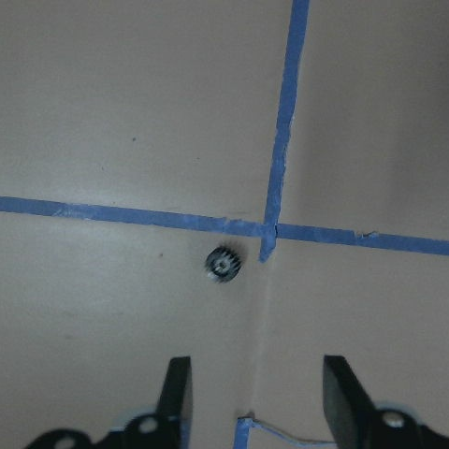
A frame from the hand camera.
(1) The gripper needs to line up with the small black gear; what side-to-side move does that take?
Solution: 0.5 inches to the left
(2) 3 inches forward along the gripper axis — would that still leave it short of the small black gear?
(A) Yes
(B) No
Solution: A
